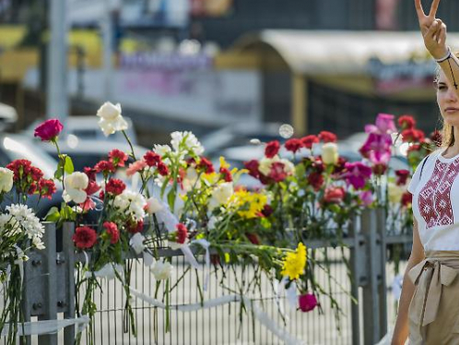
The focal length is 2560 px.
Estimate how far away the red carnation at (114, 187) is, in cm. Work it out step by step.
Endpoints: (104, 187), (126, 187)
Actual size ~ 8.7 cm
Size in pixels = 126 - 104 = 22 px
Distance from the camera = focal length * actual size / size in pixels = 2560 * 8.7 / 22 = 1012.4 cm
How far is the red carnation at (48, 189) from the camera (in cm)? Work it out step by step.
Endpoints: (47, 179), (47, 197)
Actual size ~ 7.6 cm
Size in pixels = 197 - 179 = 18 px
Distance from the camera = focal length * actual size / size in pixels = 2560 * 7.6 / 18 = 1080.9 cm
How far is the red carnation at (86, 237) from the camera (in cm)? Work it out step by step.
Endpoints: (72, 237), (97, 237)
Actual size ~ 9.6 cm
Size in pixels = 97 - 72 = 25 px
Distance from the camera = focal length * actual size / size in pixels = 2560 * 9.6 / 25 = 983.0 cm
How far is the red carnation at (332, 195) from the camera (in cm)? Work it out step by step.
Endpoints: (323, 194), (344, 194)
Actual size ~ 10.0 cm
Size in pixels = 344 - 323 = 21 px
Distance from the camera = focal length * actual size / size in pixels = 2560 * 10.0 / 21 = 1219.0 cm
